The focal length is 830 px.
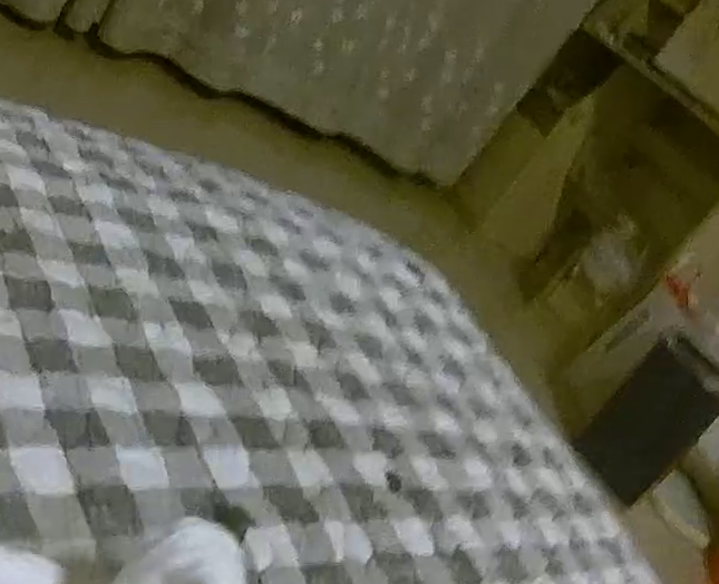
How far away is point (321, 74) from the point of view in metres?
2.059

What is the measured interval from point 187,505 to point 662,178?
2.229 metres

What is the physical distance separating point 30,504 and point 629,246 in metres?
2.018

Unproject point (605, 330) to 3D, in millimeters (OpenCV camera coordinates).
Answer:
(586, 70, 1929)

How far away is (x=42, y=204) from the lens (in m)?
0.326

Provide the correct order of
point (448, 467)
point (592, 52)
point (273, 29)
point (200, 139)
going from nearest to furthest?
1. point (448, 467)
2. point (200, 139)
3. point (273, 29)
4. point (592, 52)

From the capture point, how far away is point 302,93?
81.61 inches

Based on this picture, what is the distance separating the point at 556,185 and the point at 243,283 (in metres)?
2.147

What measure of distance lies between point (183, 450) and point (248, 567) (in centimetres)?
4.6

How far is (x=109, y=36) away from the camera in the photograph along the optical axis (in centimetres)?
179.4

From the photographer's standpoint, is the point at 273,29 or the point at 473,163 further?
the point at 473,163

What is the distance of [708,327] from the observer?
5.846 ft

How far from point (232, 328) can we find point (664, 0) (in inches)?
101.58

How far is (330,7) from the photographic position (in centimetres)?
194.9

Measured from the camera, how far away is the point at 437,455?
0.357 meters

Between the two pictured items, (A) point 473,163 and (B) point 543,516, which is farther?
(A) point 473,163

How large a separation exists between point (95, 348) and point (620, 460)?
1428 mm

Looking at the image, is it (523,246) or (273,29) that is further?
(523,246)

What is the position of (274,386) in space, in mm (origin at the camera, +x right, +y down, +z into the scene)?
(-33, 36, 320)

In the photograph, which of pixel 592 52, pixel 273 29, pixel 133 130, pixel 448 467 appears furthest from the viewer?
pixel 592 52

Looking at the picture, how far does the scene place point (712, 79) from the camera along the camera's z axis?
233.7cm

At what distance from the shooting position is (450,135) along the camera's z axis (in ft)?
7.637

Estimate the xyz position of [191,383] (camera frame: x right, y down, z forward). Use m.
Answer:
(-0.059, 0.032, 0.288)
